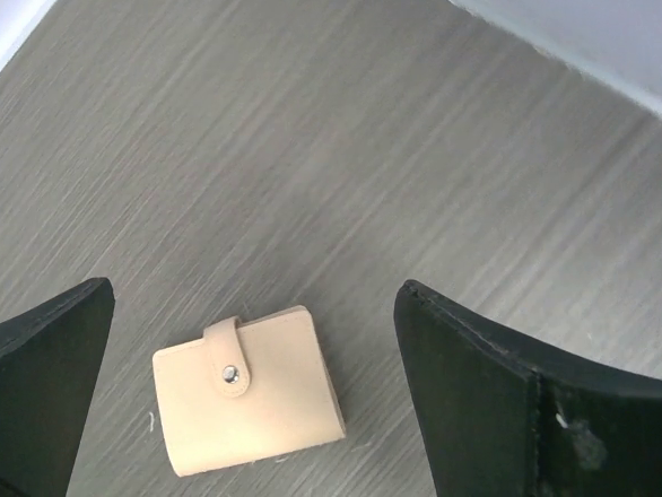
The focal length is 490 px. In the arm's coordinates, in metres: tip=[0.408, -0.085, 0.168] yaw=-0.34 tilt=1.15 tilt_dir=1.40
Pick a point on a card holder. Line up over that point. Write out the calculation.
Card holder: pixel (247, 390)
Spot straight below the gripper: (339, 321)
Offset right in the image: about -0.050 m
Offset up in the image: about -0.039 m
Image right, in the arm's axes = (cos(yaw), sin(yaw)) = (cos(-0.34), sin(-0.34)) = (0.943, -0.333)
Image up, in the arm's axes = (-sin(yaw), cos(yaw)) = (0.333, 0.943)
Move = offset right * image right + offset up * image up = -0.050 * (0.943, -0.333) + (-0.039) * (0.333, 0.943) = (-0.060, -0.020) m
New position = tip + move = (0.408, -0.085) + (-0.060, -0.020) = (0.348, -0.105) m
Length of the move = sqrt((-0.060)^2 + (-0.020)^2) = 0.063 m
Already lined up (within 0.02 m)? 0.063 >= 0.02, so no
